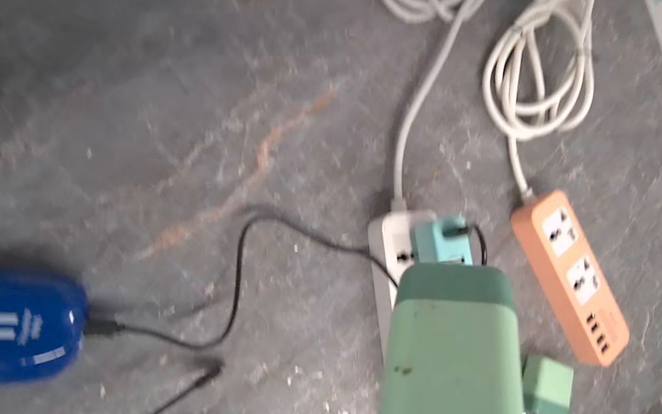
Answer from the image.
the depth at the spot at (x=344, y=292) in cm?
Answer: 34.2 cm.
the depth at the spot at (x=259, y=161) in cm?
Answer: 34.4 cm.
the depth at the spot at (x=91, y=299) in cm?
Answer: 30.5 cm.
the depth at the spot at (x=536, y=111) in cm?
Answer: 40.3 cm.
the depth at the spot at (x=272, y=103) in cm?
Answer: 35.3 cm.
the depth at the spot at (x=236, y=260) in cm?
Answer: 32.7 cm.
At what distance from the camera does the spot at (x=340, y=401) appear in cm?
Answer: 32.8 cm.
